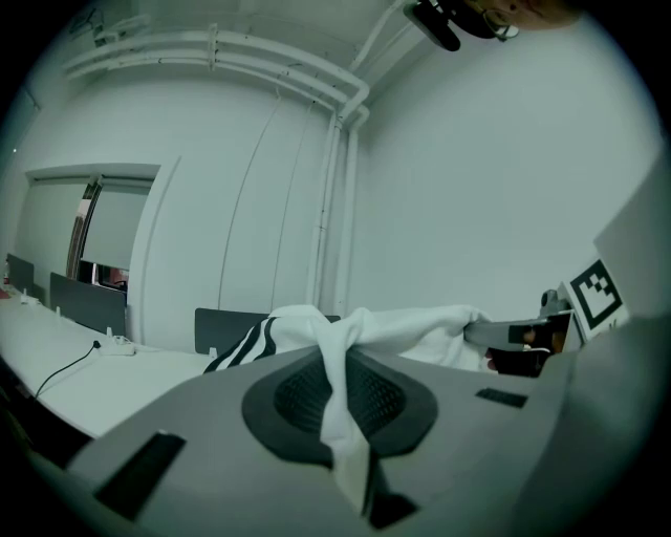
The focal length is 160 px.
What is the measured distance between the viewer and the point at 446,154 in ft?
2.350

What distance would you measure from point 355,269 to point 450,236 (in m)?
0.670

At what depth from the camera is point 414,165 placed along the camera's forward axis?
92.0cm

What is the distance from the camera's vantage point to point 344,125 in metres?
1.234

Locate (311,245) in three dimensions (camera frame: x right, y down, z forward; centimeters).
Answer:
(-14.6, -13.3, 96.0)

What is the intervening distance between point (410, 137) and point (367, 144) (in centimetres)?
57.4

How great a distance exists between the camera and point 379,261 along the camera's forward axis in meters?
1.125

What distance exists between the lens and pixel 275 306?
35.60 inches

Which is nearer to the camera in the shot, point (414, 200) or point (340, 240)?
point (414, 200)

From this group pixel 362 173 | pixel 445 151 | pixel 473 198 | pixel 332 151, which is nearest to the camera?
pixel 473 198

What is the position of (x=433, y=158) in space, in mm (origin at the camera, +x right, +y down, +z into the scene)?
(622, -691, 794)

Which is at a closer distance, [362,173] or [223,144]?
[223,144]

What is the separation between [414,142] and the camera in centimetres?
92.0

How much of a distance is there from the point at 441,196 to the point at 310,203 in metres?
0.828

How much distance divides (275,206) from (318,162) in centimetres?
52.4

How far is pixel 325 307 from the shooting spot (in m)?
1.057

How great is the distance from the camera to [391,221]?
106.7 centimetres

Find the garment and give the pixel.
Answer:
(337, 420)
